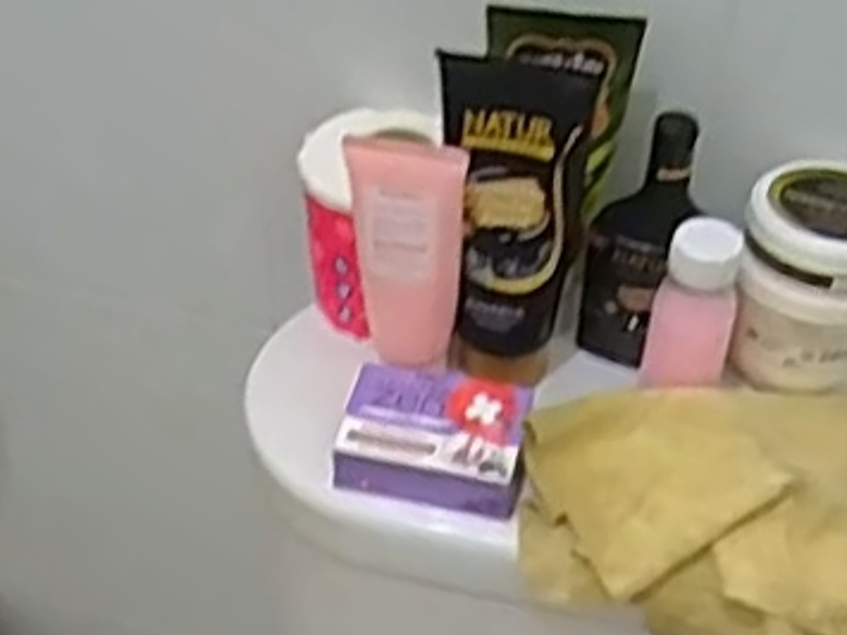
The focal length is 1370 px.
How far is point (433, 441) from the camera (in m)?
0.668
